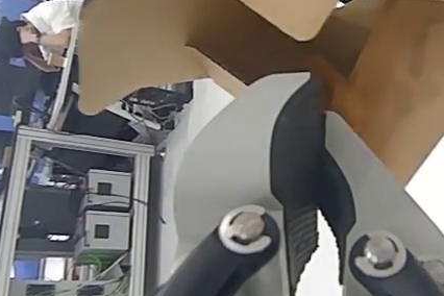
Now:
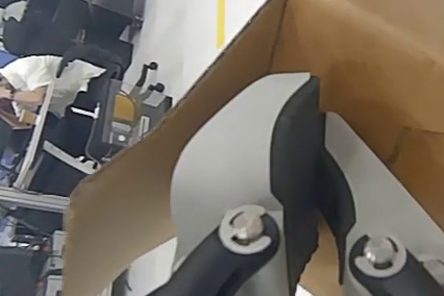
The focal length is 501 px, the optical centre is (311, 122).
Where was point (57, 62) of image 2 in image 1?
[79, 4]
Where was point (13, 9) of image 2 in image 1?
out of view
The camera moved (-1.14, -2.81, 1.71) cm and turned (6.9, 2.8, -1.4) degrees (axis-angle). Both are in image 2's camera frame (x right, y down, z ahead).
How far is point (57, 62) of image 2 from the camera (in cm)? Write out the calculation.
Match in image 1: (79, 4)
Lens distortion: small
With the camera's turn undone = (79, 4) rotated by (-6.9, -2.8, 1.4) degrees = (56, 58)
Parallax in y = 58 - 62 = -4 px, too small to triangulate
Depth by eye: about 315.8 cm
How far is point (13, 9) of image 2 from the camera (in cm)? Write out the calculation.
Match in image 1: out of view, so can't triangulate
Depth by eye: about 389.9 cm
